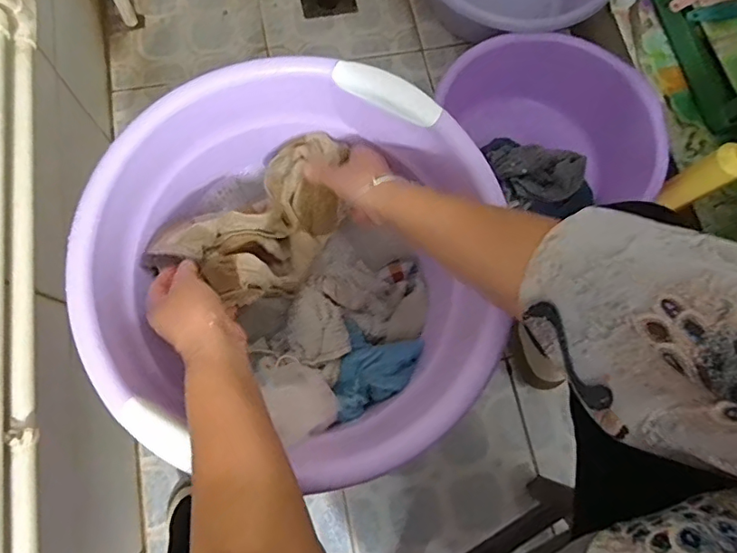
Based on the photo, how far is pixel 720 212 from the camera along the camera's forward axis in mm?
969

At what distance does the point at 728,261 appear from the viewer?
1.111 feet

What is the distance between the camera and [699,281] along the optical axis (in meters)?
0.318

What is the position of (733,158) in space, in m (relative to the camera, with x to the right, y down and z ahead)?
(0.495, -0.165, 0.769)

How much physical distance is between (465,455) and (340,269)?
15.98 inches

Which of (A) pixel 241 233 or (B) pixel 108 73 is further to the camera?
(B) pixel 108 73

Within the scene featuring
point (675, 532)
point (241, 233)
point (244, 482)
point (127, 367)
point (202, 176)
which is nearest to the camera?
point (675, 532)

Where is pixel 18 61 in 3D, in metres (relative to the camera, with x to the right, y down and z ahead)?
(-0.353, -0.217, 0.492)

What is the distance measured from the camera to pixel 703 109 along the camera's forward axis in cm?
100.5

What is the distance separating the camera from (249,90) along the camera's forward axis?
52.8 cm

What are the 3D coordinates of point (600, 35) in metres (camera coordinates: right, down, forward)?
(0.457, -0.482, 1.072)

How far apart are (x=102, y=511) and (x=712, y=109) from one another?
1.166 m

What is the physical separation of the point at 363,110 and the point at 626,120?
21.68 inches

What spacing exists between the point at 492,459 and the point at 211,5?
955 mm

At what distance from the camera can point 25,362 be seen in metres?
0.456

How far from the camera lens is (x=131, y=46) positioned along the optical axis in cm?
95.2

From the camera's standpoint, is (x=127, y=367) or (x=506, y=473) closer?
(x=127, y=367)

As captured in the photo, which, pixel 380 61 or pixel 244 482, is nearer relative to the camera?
pixel 244 482

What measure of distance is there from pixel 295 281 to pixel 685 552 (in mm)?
405

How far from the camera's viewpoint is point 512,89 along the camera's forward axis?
988 mm

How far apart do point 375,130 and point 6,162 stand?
0.366 m

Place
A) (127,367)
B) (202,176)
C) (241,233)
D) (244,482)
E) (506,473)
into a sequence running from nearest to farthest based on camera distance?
1. (244,482)
2. (127,367)
3. (241,233)
4. (202,176)
5. (506,473)

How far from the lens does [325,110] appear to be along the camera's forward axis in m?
0.571
